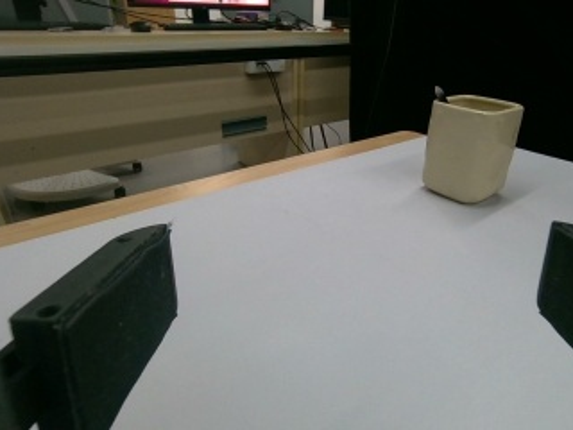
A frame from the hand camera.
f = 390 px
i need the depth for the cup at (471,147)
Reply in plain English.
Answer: The camera sees the cup at (471,147) at a depth of 15.9 inches.
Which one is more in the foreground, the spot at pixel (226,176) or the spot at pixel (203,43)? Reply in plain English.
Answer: When the spot at pixel (226,176) and the spot at pixel (203,43) are compared by distance to the camera, the closer is the spot at pixel (226,176).
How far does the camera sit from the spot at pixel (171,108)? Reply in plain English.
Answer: The spot at pixel (171,108) is at a depth of 57.5 inches.
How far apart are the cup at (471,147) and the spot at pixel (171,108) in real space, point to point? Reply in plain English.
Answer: Measured point to point, the cup at (471,147) and the spot at pixel (171,108) are 49.8 inches apart.
